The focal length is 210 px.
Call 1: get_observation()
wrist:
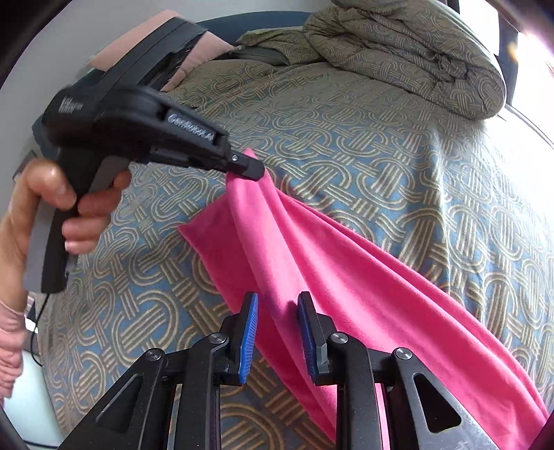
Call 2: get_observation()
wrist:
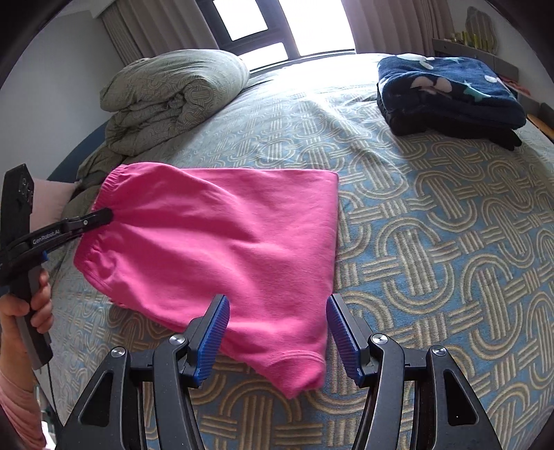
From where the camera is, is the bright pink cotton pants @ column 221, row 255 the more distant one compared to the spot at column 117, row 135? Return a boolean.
false
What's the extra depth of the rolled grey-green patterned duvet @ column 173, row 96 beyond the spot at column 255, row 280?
39.2 cm
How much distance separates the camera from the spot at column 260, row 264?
16.1 cm
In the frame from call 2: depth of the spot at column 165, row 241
18.1 cm
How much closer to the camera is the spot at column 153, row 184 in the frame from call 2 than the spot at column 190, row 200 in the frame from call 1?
4.4 cm
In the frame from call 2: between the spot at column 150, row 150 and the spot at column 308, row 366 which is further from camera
the spot at column 150, row 150
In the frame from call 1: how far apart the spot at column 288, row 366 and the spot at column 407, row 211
19.5 cm
